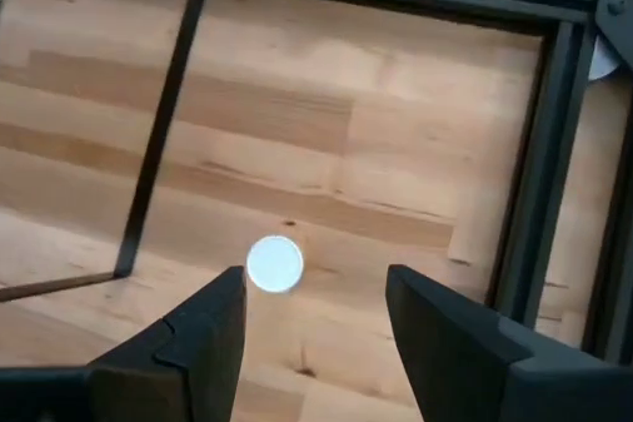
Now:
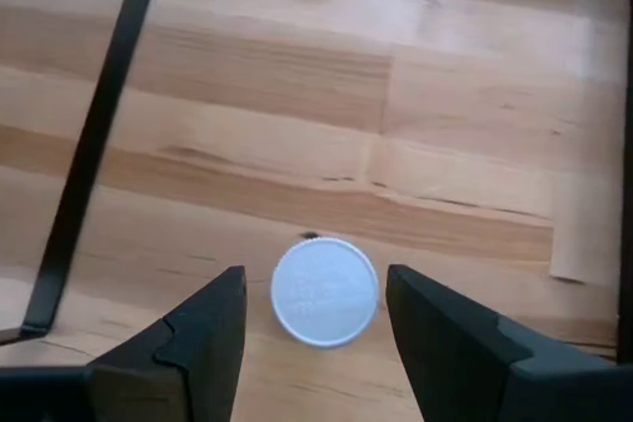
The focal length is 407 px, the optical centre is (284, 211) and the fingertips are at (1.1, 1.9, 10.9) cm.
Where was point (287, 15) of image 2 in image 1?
[281, 67]
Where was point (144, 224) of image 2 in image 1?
[185, 211]
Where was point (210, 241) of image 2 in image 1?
[226, 224]
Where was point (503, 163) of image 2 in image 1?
[425, 179]
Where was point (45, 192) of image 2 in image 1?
[125, 188]
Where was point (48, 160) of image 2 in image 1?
[126, 167]
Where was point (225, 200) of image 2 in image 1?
[236, 198]
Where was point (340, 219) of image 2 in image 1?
[310, 214]
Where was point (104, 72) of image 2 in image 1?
[160, 106]
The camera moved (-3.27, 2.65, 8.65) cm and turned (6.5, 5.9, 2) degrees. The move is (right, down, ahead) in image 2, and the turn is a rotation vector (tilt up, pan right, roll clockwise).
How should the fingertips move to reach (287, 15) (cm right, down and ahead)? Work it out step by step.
Same point in image 1: (281, 67)
Lens distortion: small
With the camera's turn undone = (281, 67) rotated by (-6.5, -5.9, -2) degrees = (236, 117)
Parallax in y = 117 - 15 = 102 px
Pixels from centre = 117 - 211 = -94 px
Depth = (focal length * move down - pixels from centre * move ahead) / parallax = (407 * 2.65 - (-94) * 8.65) / 102 = (1078.55 - (-813.1)) / 102 = 1891.65 / 102 = 18.5 cm
Right of the camera = (x - centre x) * depth / focal length = (287 - 284) * 18.5 / 407 = 0.1 cm
Down from the camera = (y - centre y) * depth / focal length = (15 - 211) * 18.5 / 407 = -8.9 cm
From the fingertips = (right, down, depth) - fingertips = (0.1, -8.9, 18.5) - (1.1, 1.9, 10.9) = (-1.0, -10.8, 7.6) cm
Would closing now pinch that exact spot? no
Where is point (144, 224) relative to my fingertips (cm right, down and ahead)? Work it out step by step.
Same point in image 1: (185, 211)
Lens distortion: small
With the camera's turn undone = (185, 211) rotated by (-6.5, -5.9, -2) degrees = (139, 262)
Parallax in y = 262 - 224 = 38 px
Pixels from centre = 262 - 211 = 51 px
Depth = (focal length * move down - pixels from centre * move ahead) / parallax = (407 * 2.65 - 51 * 8.65) / 38 = (1078.55 - 441.15) / 38 = 637.4 / 38 = 16.8 cm
Right of the camera = (x - centre x) * depth / focal length = (144 - 284) * 16.8 / 407 = -5.8 cm
Down from the camera = (y - centre y) * depth / focal length = (224 - 211) * 16.8 / 407 = 0.5 cm
From the fingertips = (right, down, depth) - fingertips = (-5.8, 0.5, 16.8) - (1.1, 1.9, 10.9) = (-6.9, -1.4, 5.9) cm
Would closing now pinch that exact spot? no
